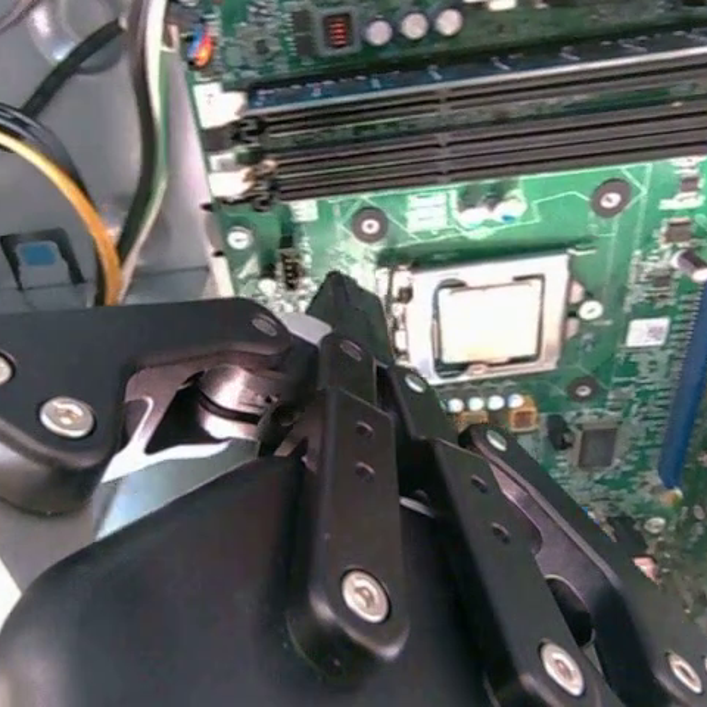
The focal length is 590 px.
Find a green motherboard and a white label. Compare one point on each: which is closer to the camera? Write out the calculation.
Green motherboard: pixel (551, 206), depth ≈ 18.5 cm
White label: pixel (647, 332), depth ≈ 20.7 cm
Compare the depths: 18.5 < 20.7
Closer to the camera: green motherboard
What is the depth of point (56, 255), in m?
0.212
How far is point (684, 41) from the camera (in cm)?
13.8
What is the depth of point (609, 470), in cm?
24.4
